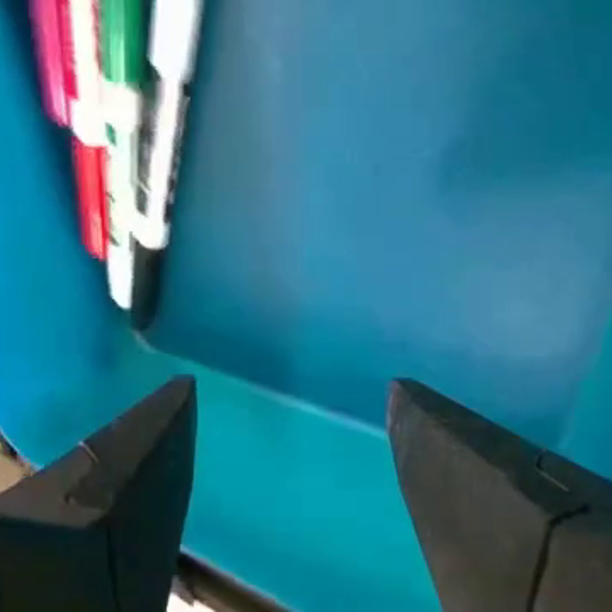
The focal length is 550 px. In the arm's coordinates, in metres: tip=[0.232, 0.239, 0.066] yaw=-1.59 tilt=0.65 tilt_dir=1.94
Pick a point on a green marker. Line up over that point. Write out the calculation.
Green marker: at (114, 62)
Going straight down, the gripper lands at: (414, 282)
Error right in the image: about -0.082 m
Error up in the image: about 0.052 m
Image right, in the arm's axes = (cos(yaw), sin(yaw)) = (cos(-1.59), sin(-1.59)) = (-0.019, -1.000)
Image up, in the arm's axes = (-sin(yaw), cos(yaw)) = (1.000, -0.019)
Move = error right * image right + error up * image up = -0.082 * (-0.019, -1.000) + 0.052 * (1.000, -0.019) = (0.054, 0.081) m
Goal = tip + move = (0.232, 0.239) + (0.054, 0.081) = (0.286, 0.320) m
Distance to move = sqrt(0.054^2 + 0.081^2) = 0.097 m
Lined up before the move (within 0.02 m)? 0.097 >= 0.02, so no
